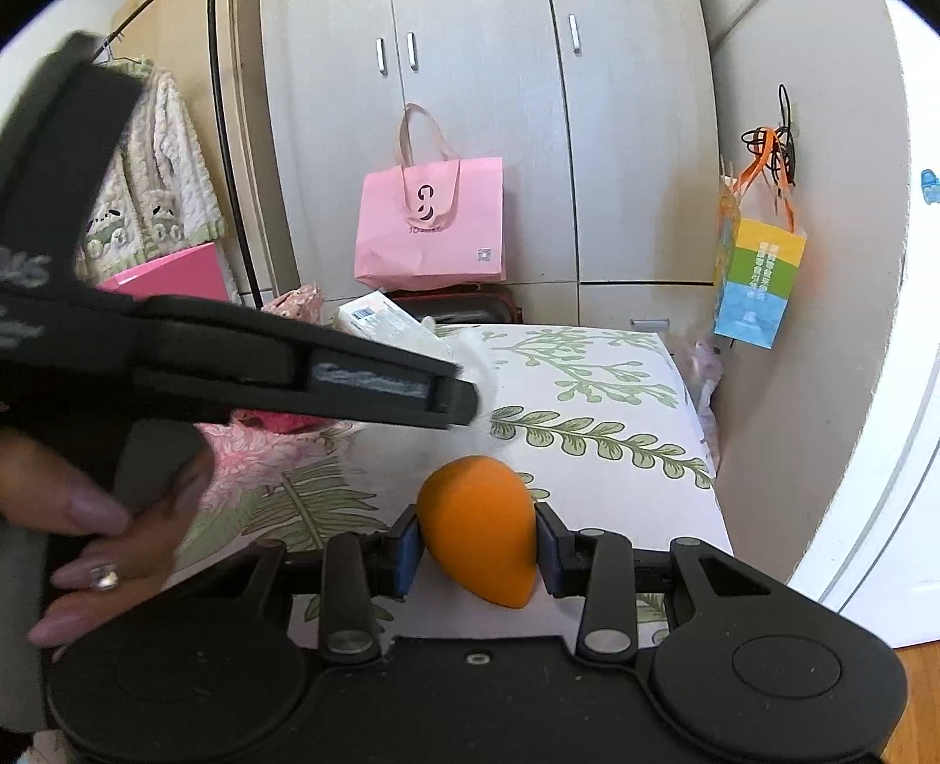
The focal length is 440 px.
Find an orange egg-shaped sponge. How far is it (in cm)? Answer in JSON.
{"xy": [482, 529], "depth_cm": 12.2}
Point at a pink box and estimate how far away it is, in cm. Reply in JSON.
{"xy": [171, 277], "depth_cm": 31.1}
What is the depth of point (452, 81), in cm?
74.6
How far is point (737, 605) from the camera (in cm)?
6.0
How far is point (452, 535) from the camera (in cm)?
12.2
